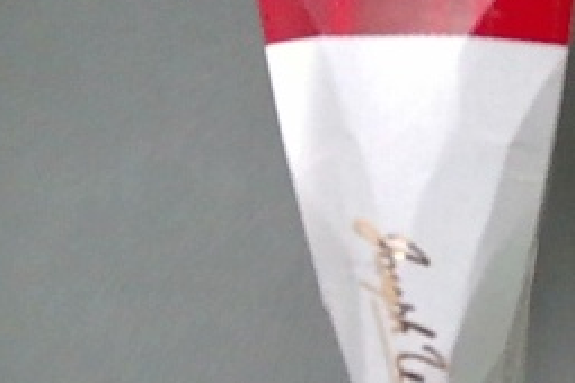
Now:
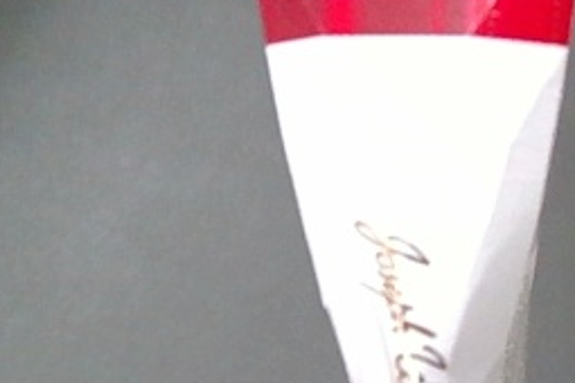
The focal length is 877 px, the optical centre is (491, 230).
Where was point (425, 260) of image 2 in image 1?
moved
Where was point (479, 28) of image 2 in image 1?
moved
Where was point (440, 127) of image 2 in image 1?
moved
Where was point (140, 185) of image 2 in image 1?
[59, 203]
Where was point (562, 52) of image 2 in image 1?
moved
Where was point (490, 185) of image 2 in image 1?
moved
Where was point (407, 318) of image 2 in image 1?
moved
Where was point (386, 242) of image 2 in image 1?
moved
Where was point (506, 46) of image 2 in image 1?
moved
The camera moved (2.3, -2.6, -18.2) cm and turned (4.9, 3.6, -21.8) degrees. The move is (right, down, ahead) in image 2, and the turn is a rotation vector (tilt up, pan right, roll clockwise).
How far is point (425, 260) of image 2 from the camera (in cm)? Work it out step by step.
Match in image 1: it moved, so can't triangulate
Estimated depth ~ 11.6 cm
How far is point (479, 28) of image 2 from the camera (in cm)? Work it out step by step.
Match in image 1: it moved, so can't triangulate
Estimated depth ~ 11.4 cm
